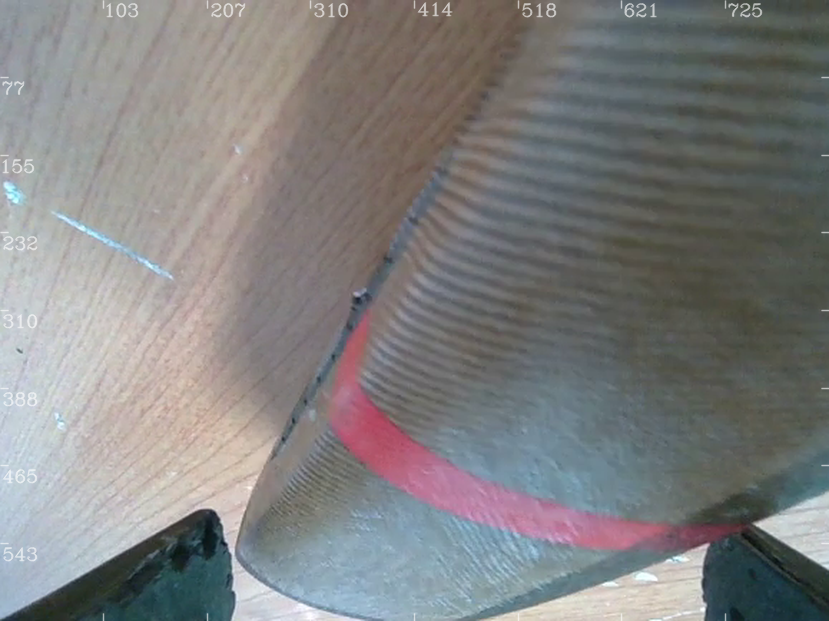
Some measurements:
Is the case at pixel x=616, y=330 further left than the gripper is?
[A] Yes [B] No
B

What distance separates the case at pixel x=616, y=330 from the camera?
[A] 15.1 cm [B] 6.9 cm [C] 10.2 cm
B

